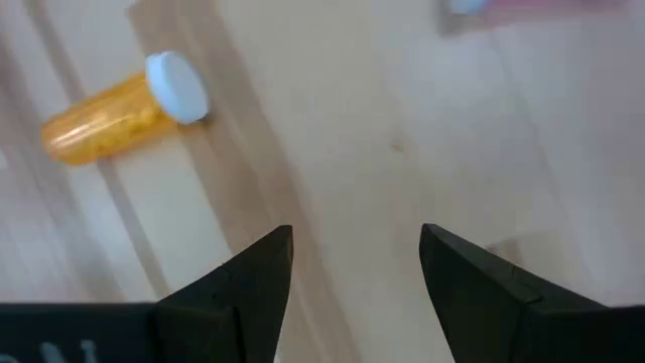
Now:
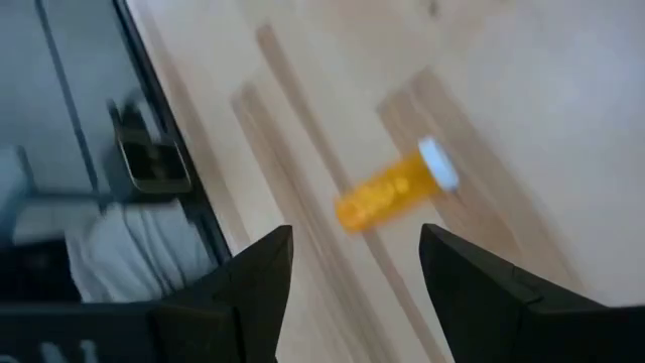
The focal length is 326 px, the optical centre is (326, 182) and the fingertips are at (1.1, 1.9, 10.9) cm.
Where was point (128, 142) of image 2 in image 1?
out of view
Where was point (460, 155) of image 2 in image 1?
[214, 80]
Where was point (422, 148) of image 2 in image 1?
[150, 64]
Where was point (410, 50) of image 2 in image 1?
out of view
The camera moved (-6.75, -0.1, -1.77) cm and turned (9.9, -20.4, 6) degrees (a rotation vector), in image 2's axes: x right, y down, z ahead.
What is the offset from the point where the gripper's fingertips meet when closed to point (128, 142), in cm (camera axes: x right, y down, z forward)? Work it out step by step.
Match in image 1: out of view, so can't triangulate
Estimated depth ≈ 22.2 cm
Right of the camera ≈ -13.7 cm
Down from the camera ≈ -2.8 cm
From the fingertips = (right, down, depth) − fingertips = (-13.7, -2.8, 22.2) − (1.1, 1.9, 10.9) = (-14.8, -4.7, 11.3) cm
Is that point where the fingertips would close? no
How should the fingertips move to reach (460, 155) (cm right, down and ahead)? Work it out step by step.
Match in image 1: (214, 80)
Lens distortion: small
Without the rotation = (214, 80) rotated by (-9.9, 20.4, -6) degrees = (330, 149)
Disparity in x = 330 − 460 = -130 px
Pixels from centre = 330 − 326 = 4 px
Depth = (focal length × move right − pixels from centre × move ahead) ÷ disparity = (326 × (-6.75) − 4 × (-1.77)) ÷ (-130) = (-2200.5 − (-7.08)) ÷ (-130) = -2193.42 ÷ (-130) = 16.9 cm
Right of the camera = (x − centre x) × depth ÷ focal length = (460 − 326) × 16.9 ÷ 326 = 6.9 cm
Down from the camera = (y − centre y) × depth ÷ focal length = (155 − 182) × 16.9 ÷ 326 = -1.4 cm
From the fingertips = (right, down, depth) − fingertips = (6.9, -1.4, 16.9) − (1.1, 1.9, 10.9) = (5.8, -3.3, 6.0) cm
Is that point where the fingertips would close? no
